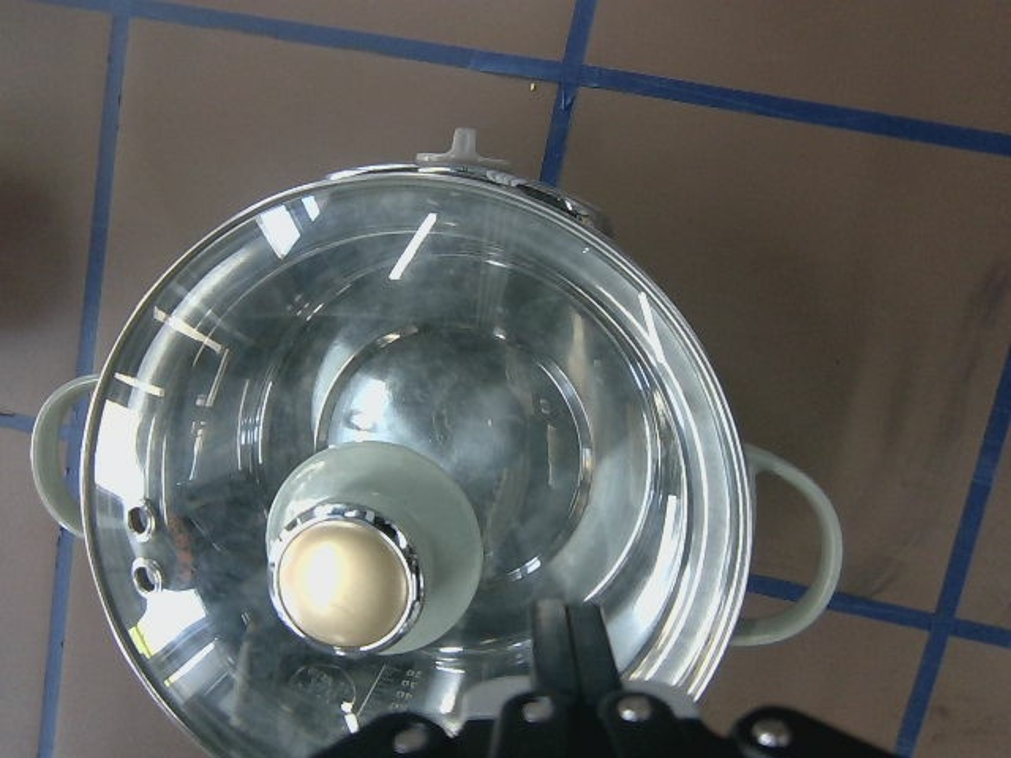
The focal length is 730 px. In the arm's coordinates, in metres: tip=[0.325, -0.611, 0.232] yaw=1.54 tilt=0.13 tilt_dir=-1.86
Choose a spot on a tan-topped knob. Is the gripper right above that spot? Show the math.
Tan-topped knob: pixel (345, 577)
Spot straight below the gripper: (585, 490)
Error right in the image ≈ -0.062 m
Error up in the image ≈ 0.003 m
Image right, in the arm's axes = (cos(yaw), sin(yaw)) = (cos(1.54), sin(1.54)) = (0.031, 1.000)
Image up, in the arm's axes = (-sin(yaw), cos(yaw)) = (-1.000, 0.031)
Move = error right * image right + error up * image up = -0.062 * (0.031, 1.000) + 0.003 * (-1.000, 0.031) = (-0.005, -0.062) m
Goal = tip + move = (0.325, -0.611) + (-0.005, -0.062) = (0.320, -0.673) m
Distance to move = sqrt((-0.005)^2 + (-0.062)^2) = 0.062 m
Lined up (within 0.02 m)? 0.062 >= 0.02, so no
